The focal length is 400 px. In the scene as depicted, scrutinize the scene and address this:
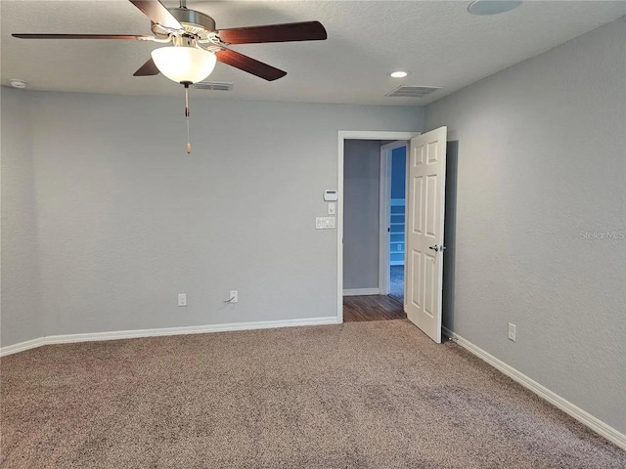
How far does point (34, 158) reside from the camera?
12.0 feet

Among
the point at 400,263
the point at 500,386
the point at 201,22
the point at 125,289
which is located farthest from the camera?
the point at 400,263

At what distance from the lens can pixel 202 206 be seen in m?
4.03

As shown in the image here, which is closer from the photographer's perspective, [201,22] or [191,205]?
[201,22]

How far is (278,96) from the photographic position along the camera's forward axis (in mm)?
3863

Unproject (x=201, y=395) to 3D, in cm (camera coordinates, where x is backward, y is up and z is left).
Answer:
(-285, -115, 80)

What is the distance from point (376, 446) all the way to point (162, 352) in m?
2.20

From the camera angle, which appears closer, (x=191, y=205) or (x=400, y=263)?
(x=191, y=205)

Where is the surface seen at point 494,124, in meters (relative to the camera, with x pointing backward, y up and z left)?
(-3.23, 0.90, -1.48)

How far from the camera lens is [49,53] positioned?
8.71 ft

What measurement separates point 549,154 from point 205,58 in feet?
7.45

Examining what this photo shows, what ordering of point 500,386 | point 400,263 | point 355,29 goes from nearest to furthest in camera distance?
point 355,29, point 500,386, point 400,263

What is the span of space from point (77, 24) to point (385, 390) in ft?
9.93

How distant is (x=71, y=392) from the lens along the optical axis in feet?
9.52

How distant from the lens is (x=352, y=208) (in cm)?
568

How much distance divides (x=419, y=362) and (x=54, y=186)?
3690mm

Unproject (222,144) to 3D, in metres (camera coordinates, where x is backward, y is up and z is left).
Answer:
(-4.02, 0.91, 0.91)

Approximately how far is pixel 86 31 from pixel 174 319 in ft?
8.87

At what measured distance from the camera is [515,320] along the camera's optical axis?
3.03m

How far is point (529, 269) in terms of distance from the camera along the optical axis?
2.88 meters

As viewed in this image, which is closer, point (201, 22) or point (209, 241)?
point (201, 22)

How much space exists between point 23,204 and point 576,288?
4.49 m

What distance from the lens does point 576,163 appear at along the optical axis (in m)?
2.47
